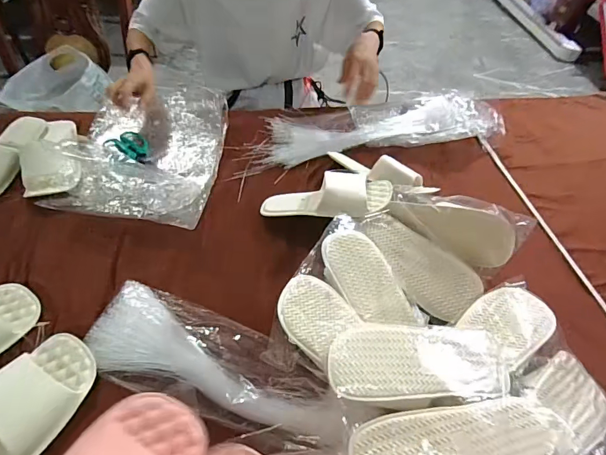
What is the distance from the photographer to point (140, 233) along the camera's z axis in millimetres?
702

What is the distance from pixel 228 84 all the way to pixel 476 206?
0.723 m

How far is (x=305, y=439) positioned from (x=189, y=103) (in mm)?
729

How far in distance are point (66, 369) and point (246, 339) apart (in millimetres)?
249

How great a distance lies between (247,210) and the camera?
76.9 cm

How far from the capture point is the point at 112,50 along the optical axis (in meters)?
1.223

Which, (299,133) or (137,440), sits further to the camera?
(299,133)

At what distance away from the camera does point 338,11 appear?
1036 mm

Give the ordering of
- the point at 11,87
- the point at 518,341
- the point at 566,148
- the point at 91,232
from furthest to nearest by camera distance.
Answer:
the point at 11,87, the point at 566,148, the point at 91,232, the point at 518,341

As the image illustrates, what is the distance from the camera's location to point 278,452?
50.5 cm

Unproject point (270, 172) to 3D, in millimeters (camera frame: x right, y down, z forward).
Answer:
(-70, -114, 834)

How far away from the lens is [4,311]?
1.887 ft

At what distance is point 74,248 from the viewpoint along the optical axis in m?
0.656

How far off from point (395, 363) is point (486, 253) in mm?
272

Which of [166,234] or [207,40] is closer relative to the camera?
[166,234]

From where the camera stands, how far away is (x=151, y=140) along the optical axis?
85.7 centimetres

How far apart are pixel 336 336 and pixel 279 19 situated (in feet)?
2.640

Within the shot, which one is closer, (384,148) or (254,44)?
(384,148)

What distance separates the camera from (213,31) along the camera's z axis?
1.019 metres

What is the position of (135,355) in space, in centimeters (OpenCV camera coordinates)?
(-24.1, 18.3, 57.1)

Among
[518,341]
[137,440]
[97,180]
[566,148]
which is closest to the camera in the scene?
[137,440]

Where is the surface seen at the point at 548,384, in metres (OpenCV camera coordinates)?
(0.325, 0.208, 0.558)

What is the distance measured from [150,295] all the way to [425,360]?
16.23 inches
